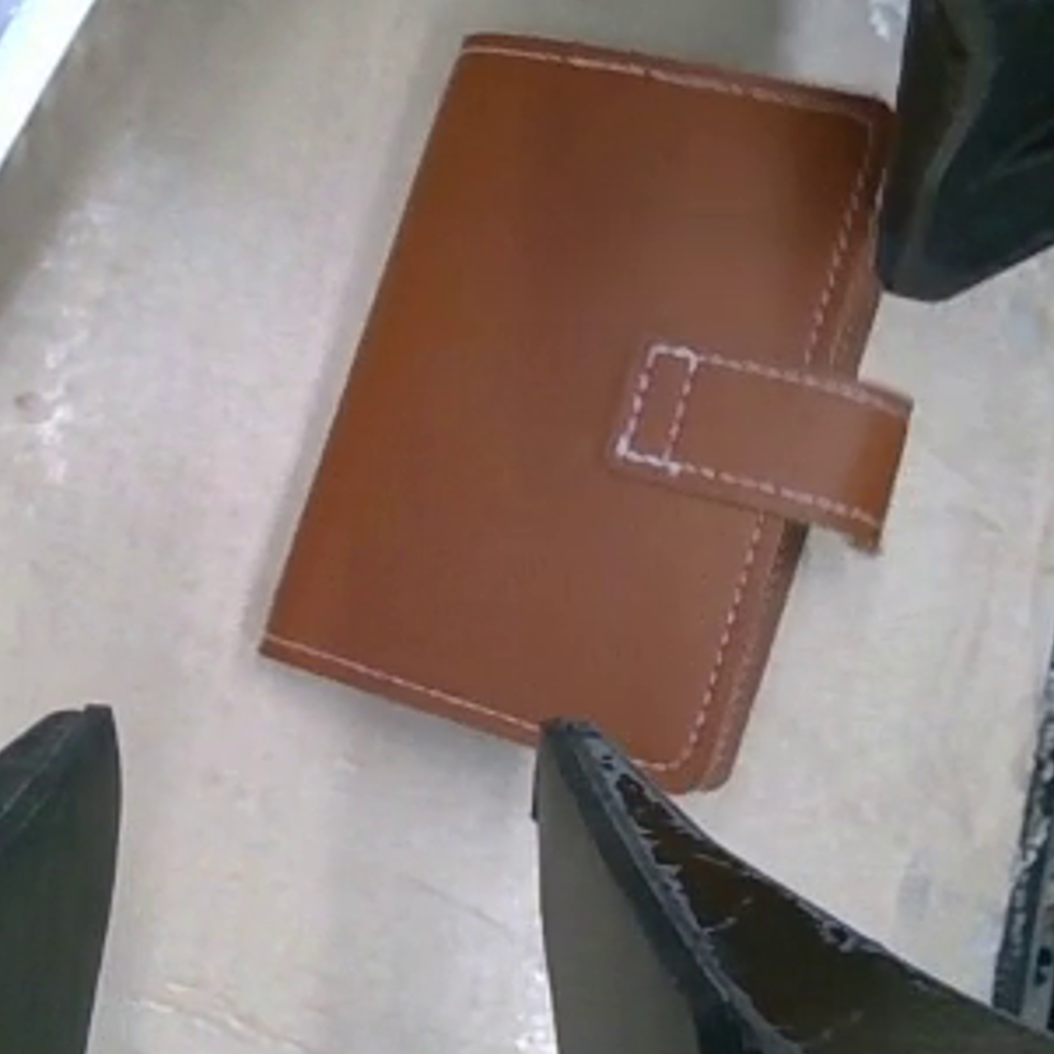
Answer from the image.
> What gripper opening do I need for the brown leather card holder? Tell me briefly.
Approximately 0.082 metres.
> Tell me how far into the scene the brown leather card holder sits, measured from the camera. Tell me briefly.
Looks like 0.220 metres.
